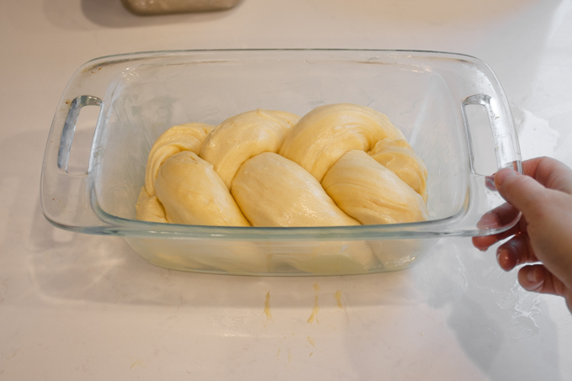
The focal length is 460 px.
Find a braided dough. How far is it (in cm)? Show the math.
Position in the image: (285, 171)
Edge pixels: (146, 174), (424, 166)
Size in pixels = √((424 - 146)² + (174 - 166)²) = 278 px
True size ≈ 17.6 cm
Distance from the camera = focal length · true size / size in pixels = 460 · 17.6 / 278 = 29.1 cm
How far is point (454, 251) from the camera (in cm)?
31.3
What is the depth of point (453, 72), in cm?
32.3
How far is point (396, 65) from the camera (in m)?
0.334
